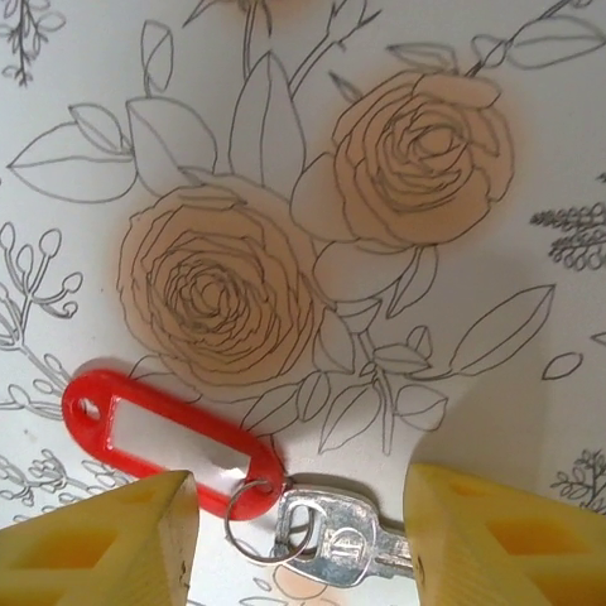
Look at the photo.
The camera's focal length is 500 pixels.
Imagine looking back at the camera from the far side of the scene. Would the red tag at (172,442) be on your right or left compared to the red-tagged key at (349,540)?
right
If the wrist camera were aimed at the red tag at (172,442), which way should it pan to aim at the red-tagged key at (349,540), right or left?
right
